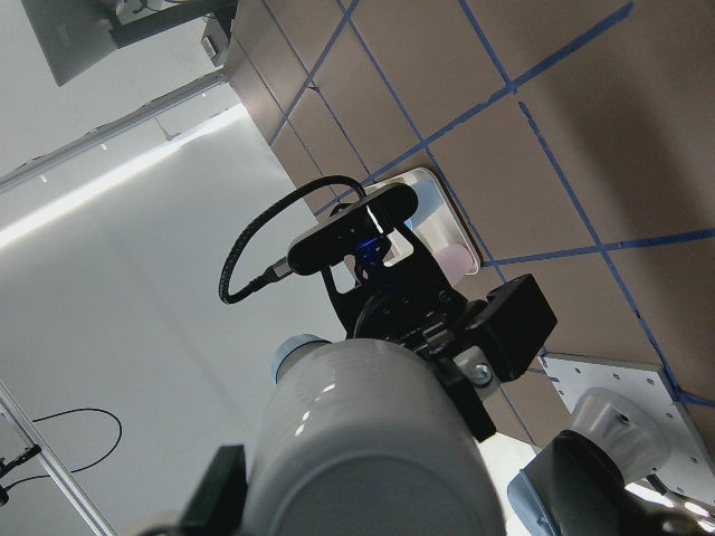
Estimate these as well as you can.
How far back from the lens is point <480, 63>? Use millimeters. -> 662 mm
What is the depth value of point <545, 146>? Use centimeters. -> 65.4 cm
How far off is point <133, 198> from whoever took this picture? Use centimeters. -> 230.3 cm
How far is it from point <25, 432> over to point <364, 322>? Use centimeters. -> 128.4 cm
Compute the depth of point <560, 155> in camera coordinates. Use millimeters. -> 643 mm
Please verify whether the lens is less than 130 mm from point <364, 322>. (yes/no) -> No
